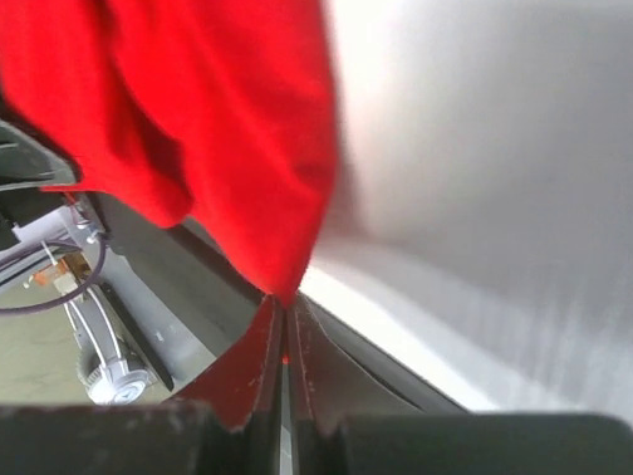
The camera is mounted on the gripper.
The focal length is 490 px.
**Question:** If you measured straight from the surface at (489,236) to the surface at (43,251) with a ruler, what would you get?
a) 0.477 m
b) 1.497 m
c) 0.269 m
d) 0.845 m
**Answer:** d)

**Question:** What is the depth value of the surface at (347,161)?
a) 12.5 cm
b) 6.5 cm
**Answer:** a)

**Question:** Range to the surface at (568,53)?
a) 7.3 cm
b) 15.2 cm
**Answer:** a)

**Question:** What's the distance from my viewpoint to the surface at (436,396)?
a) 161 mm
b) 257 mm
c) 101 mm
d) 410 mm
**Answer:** a)

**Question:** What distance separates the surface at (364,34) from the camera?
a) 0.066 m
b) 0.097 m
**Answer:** b)

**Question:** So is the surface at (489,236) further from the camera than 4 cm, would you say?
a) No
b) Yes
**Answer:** b)

